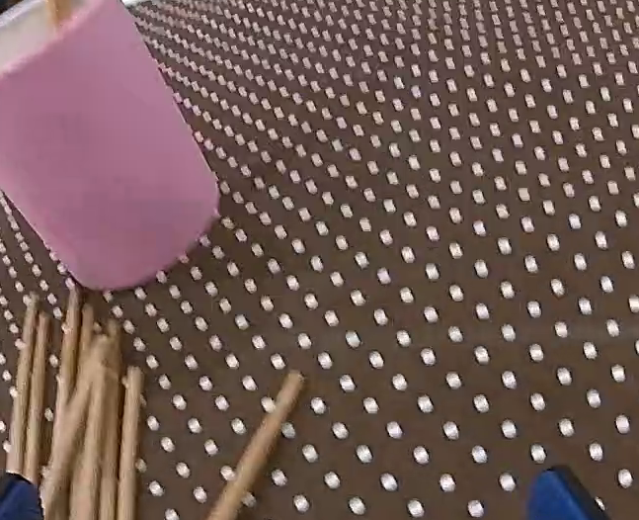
Can you tell how far point 435,131 is from the camera?
=> 25.0 centimeters
Which is the far one, point 561,235 or point 637,481?
=> point 561,235
What's the 3D distance point 274,20 to point 435,131?
=> 16.4 centimeters
Say how far point 561,235 is from point 637,481.
=> 8.9 centimeters
Depth to point 274,20, please.
=> 36.0 centimeters
